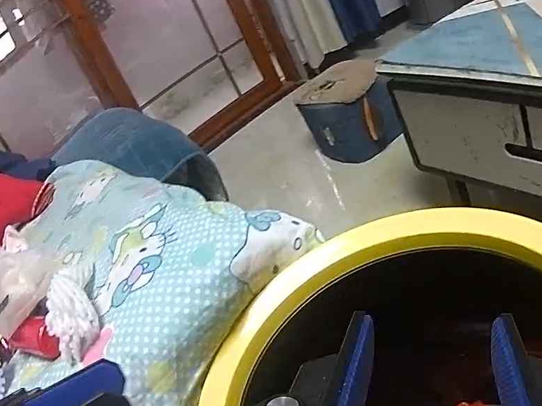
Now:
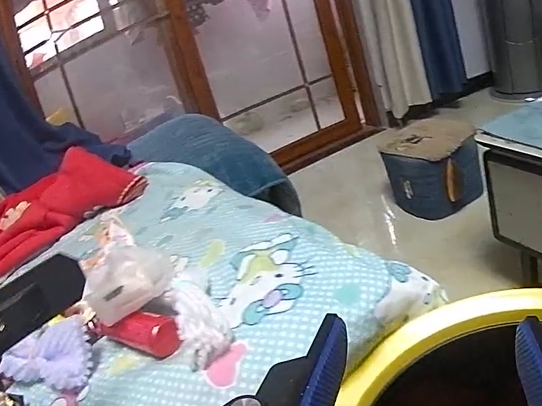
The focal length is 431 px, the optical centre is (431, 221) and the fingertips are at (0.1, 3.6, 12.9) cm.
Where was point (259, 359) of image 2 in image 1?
[122, 340]
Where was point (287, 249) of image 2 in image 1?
[156, 220]
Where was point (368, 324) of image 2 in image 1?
[226, 283]
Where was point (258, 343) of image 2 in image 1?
[121, 324]
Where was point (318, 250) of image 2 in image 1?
[181, 215]
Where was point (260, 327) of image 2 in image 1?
[123, 307]
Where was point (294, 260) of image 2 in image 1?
[160, 230]
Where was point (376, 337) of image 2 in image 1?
[241, 295]
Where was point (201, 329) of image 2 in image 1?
[67, 321]
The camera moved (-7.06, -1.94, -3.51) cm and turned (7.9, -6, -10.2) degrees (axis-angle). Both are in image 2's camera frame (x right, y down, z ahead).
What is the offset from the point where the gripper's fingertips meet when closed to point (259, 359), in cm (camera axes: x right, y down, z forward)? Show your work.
Match in image 1: (122, 340)
Lens distortion: too large to triangulate
Depth ≈ 25.4 cm
Right of the camera ≈ -11.2 cm
Down from the camera ≈ 9.0 cm
Offset = (right, down, depth) − fingertips = (-11.2, 9.0, 25.4) − (0.1, 3.6, 12.9) = (-11.3, 5.4, 12.5) cm
Would closing now pinch that exact spot? no
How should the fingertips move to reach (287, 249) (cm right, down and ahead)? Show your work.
Match in image 1: (156, 220)
Lens distortion: too large to triangulate
Depth ≈ 36.2 cm
Right of the camera ≈ -12.6 cm
Down from the camera ≈ 2.5 cm
Offset = (right, down, depth) − fingertips = (-12.6, 2.5, 36.2) − (0.1, 3.6, 12.9) = (-12.7, -1.1, 23.3) cm
Would closing now pinch that exact spot? no
